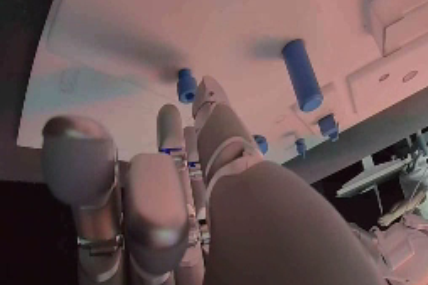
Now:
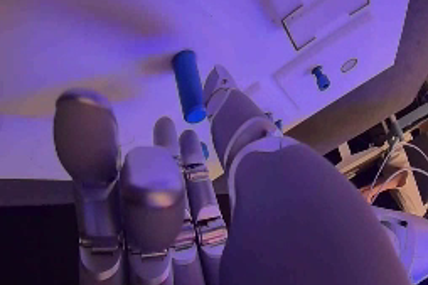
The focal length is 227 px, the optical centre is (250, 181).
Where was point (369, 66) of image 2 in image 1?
[423, 79]
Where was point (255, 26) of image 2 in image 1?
[351, 28]
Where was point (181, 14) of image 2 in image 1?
[298, 2]
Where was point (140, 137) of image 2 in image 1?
hidden
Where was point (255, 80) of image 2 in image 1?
[331, 79]
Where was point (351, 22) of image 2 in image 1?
[422, 38]
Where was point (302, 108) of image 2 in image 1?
[359, 112]
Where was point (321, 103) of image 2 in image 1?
[375, 109]
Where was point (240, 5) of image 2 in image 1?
[346, 7]
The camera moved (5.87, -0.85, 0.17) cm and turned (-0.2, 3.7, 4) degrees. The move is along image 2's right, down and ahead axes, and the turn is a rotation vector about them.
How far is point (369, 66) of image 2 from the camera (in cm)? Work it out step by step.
Match in image 1: (423, 79)
Lens distortion: too large to triangulate
Estimated depth ~ 28.0 cm
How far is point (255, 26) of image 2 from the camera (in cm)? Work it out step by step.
Match in image 1: (351, 28)
Lens distortion: too large to triangulate
Estimated depth ~ 15.5 cm
